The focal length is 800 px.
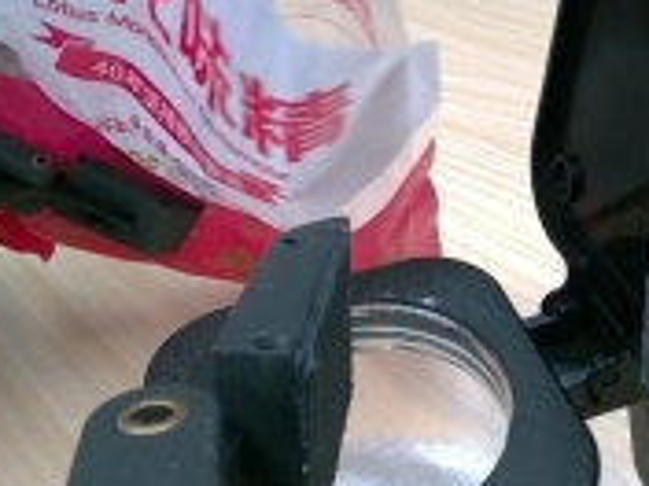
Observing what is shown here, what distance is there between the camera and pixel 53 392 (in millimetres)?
282

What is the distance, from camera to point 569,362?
0.476 ft

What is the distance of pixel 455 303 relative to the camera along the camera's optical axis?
0.531 ft

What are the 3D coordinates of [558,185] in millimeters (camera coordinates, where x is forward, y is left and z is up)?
(158, -48, 12)

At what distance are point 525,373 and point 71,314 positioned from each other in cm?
21.4

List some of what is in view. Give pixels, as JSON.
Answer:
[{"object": "bag", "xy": [189, 27]}]

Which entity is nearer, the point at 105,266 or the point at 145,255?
the point at 145,255

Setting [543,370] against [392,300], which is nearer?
[543,370]

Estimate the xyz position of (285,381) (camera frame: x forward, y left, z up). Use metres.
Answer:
(0.071, 0.003, -0.012)

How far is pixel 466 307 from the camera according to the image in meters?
0.160

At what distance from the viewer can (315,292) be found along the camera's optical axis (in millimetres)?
82

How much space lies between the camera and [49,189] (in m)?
0.233

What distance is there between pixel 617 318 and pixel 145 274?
222 mm

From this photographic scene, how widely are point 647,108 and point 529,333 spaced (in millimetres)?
49

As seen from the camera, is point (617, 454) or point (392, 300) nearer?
point (392, 300)

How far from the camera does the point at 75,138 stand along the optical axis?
228mm

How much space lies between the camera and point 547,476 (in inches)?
4.93

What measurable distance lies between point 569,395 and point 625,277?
0.077 feet
